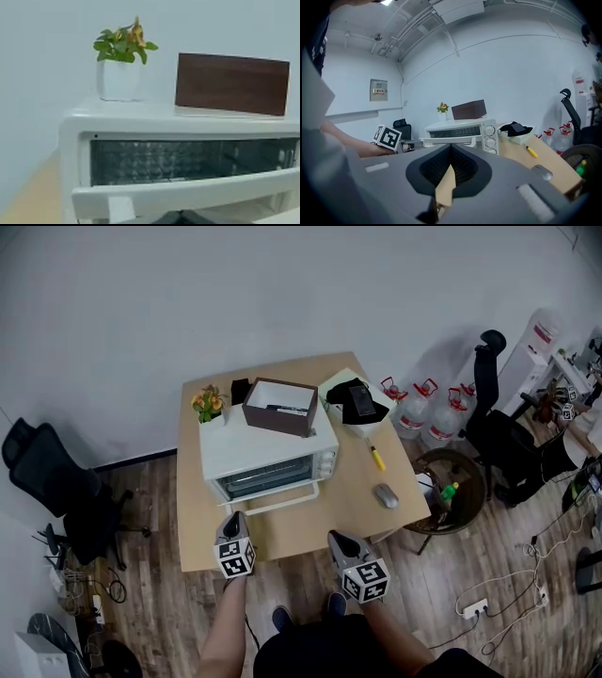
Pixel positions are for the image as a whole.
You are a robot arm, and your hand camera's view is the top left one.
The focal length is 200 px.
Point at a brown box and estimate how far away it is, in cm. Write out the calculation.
Pixel: (232, 83)
Endpoints: (177, 83), (287, 87)
Apparent size = √((287 − 177)² + (87 − 83)²) = 110 px
Real size ≈ 19.7 cm
Distance from the camera = focal length × real size / apparent size = 200 × 19.7 / 110 = 35.8 cm
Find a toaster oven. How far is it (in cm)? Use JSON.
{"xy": [195, 133], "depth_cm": 22.2}
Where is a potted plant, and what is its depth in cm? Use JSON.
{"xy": [119, 59], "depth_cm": 33.7}
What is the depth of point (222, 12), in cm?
105.8
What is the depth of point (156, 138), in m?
0.207
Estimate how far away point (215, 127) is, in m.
0.228
